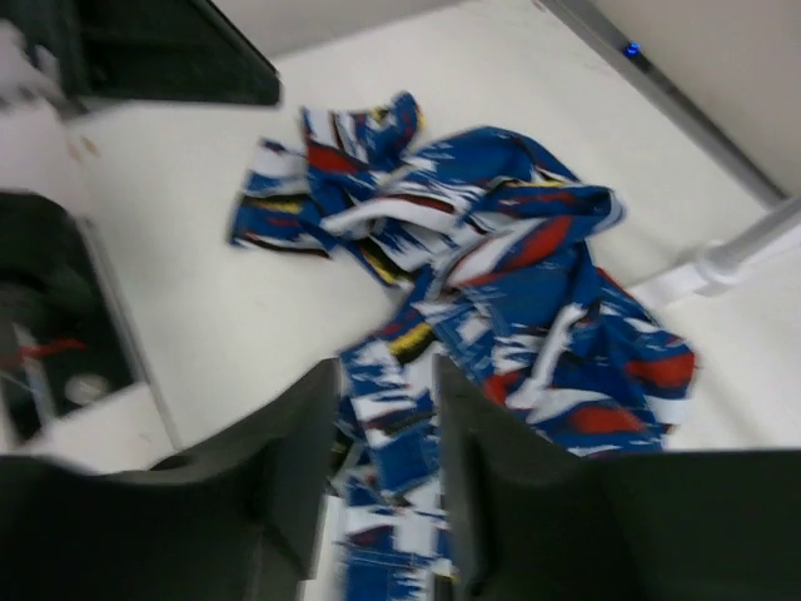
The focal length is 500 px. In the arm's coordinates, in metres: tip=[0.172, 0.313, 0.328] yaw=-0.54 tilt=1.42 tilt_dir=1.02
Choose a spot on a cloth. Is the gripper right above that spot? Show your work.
Cloth: at (471, 222)
Where the gripper would land: (375, 514)
Gap right in the image ≈ 0.099 m
Gap up in the image ≈ 0.295 m
Image right, in the arm's axes = (cos(yaw), sin(yaw)) = (cos(-0.54), sin(-0.54)) = (0.858, -0.514)
Image up, in the arm's axes = (-sin(yaw), cos(yaw)) = (0.514, 0.858)
Move = gap right · image right + gap up · image up = 0.099 · (0.858, -0.514) + 0.295 · (0.514, 0.858) = (0.237, 0.202) m
Target = tip + move = (0.172, 0.313) + (0.237, 0.202) = (0.409, 0.515) m
Length of the move = √(0.237² + 0.202²) = 0.311 m
Lined up (within 0.02 m)? 0.311 ≥ 0.02, so no
